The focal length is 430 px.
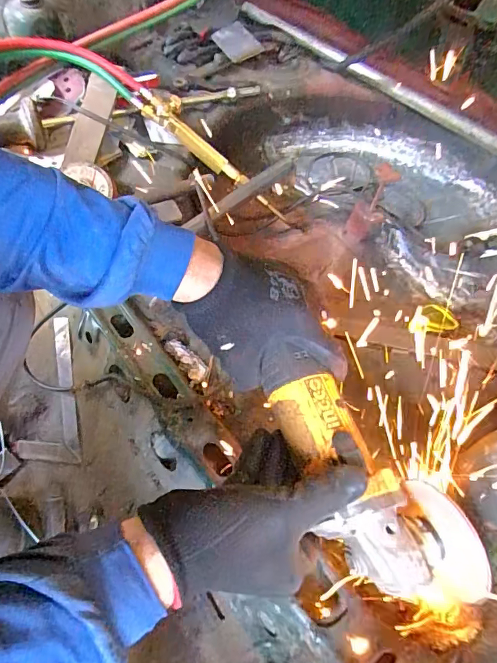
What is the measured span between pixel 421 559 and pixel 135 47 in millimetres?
1032

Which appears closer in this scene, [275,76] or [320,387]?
[320,387]

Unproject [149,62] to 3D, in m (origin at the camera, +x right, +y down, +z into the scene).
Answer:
(-0.232, -0.607, 0.914)

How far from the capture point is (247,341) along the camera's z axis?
1.189 feet

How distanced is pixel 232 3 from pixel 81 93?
465mm

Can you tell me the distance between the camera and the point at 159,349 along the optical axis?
51.9 centimetres

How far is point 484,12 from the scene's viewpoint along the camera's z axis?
2.292 ft

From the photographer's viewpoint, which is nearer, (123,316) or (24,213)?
(24,213)

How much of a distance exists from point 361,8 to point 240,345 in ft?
3.295

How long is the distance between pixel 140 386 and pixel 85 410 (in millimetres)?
162

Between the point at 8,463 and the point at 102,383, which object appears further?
the point at 8,463

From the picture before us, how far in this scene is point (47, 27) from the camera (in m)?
0.709

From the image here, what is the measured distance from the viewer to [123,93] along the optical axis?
70.3cm

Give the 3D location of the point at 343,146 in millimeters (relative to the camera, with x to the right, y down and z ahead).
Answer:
(192, -414, 983)

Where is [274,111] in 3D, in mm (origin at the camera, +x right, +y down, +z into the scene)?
(40, -459, 894)

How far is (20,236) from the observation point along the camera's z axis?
0.292 m

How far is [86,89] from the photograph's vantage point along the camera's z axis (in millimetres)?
709

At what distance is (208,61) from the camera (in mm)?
875

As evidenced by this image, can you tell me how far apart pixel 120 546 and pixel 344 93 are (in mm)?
942

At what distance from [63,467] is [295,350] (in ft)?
1.401

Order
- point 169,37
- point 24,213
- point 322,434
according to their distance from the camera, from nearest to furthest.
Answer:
point 24,213 < point 322,434 < point 169,37

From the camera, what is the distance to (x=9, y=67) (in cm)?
69.1

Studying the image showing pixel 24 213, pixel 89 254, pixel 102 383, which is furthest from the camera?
pixel 102 383
